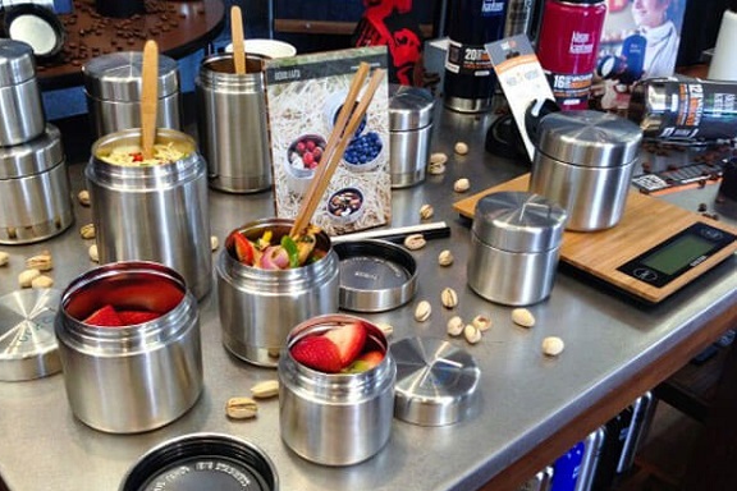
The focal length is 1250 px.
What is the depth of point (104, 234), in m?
1.05
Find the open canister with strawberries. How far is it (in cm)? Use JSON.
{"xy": [335, 390], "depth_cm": 87.7}
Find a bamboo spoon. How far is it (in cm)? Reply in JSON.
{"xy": [149, 99], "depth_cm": 104.6}
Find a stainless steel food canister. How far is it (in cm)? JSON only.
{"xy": [152, 206], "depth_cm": 102.5}
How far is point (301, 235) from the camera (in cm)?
101.3
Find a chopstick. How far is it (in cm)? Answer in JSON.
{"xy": [338, 143], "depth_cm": 103.4}
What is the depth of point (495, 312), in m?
1.08
